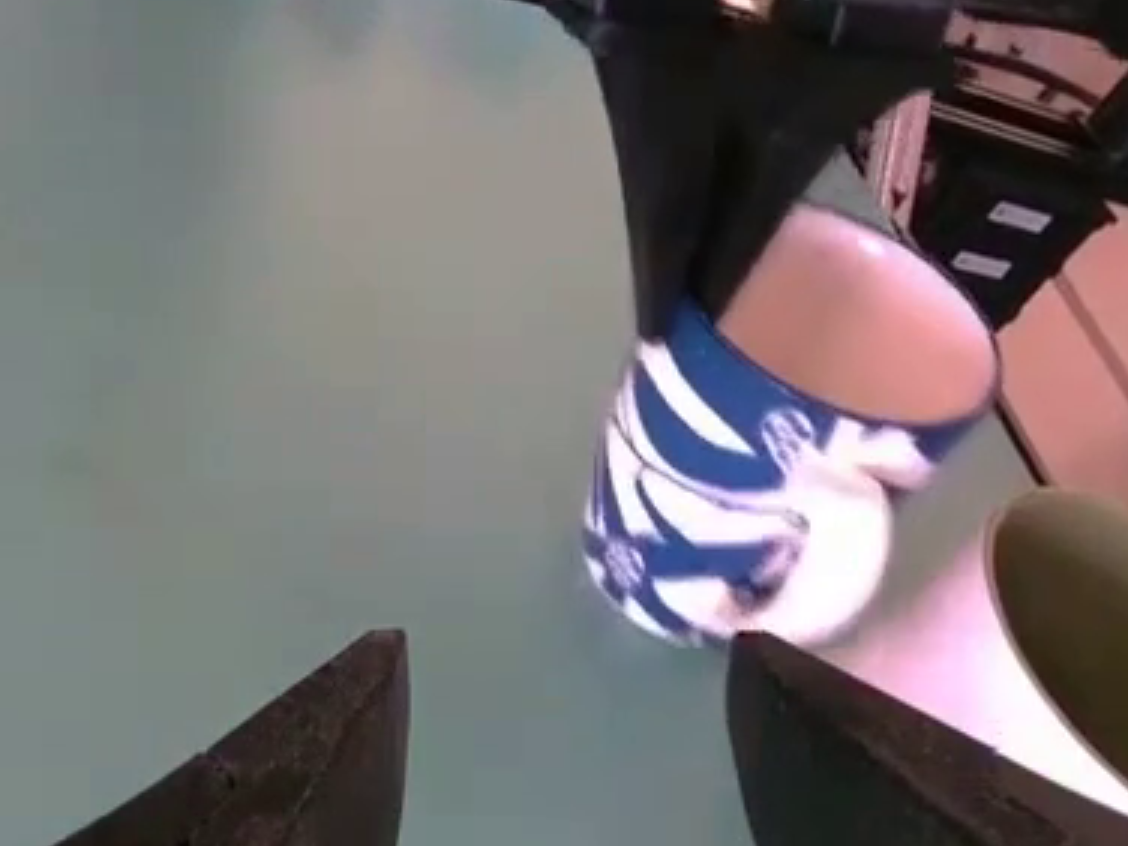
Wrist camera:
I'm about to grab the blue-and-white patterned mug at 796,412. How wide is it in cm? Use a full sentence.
Edge to edge, the blue-and-white patterned mug at 796,412 spans 6.7 centimetres.
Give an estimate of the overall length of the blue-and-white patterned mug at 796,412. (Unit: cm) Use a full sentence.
The maximum extent of the blue-and-white patterned mug at 796,412 is roughly 11.9 centimetres.
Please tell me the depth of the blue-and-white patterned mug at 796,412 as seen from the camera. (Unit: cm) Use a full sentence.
The camera sees the blue-and-white patterned mug at 796,412 at a depth of 20.1 centimetres.
